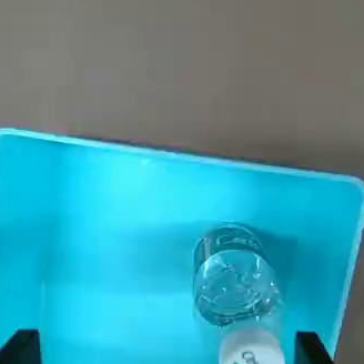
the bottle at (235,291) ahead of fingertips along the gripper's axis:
11.7 cm
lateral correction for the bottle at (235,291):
3.4 cm to the right
